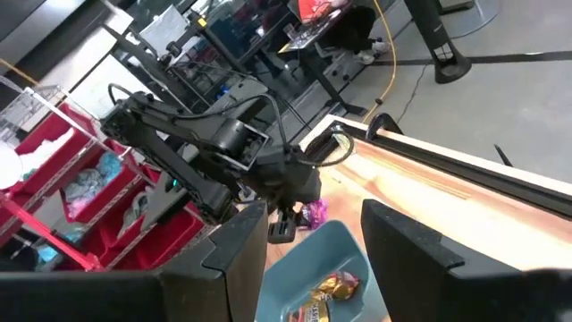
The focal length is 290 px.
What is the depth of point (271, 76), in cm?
358.3
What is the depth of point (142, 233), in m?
2.276
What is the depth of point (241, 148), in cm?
46.6
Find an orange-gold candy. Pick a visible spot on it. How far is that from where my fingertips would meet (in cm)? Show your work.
Where the fingertips would meet: at (320, 210), depth ≈ 10.9 cm
Orange-gold candy: at (336, 289), depth ≈ 42.2 cm
Forward = object depth - fingertip depth = 42.2 - 10.9 = 31.3 cm
Right of the fingertips ≈ 5.5 cm
Down from the fingertips ≈ 16.9 cm
Distance = √(forward² + right² + down²) = √(31.3² + 5.5² + 16.9²) = 36.0 cm
